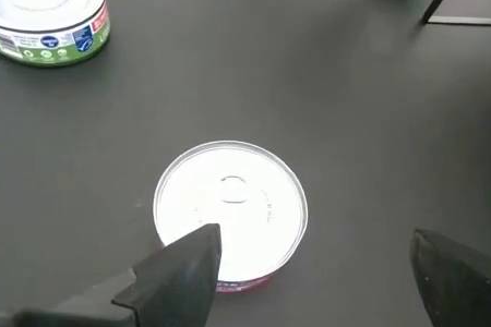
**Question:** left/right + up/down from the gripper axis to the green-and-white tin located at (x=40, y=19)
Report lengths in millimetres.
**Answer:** left by 171 / up by 73

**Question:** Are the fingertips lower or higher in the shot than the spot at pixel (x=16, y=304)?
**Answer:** higher

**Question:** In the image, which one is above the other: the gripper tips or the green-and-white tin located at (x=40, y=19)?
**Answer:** the green-and-white tin located at (x=40, y=19)

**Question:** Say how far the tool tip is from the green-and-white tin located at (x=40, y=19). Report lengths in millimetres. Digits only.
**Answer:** 241

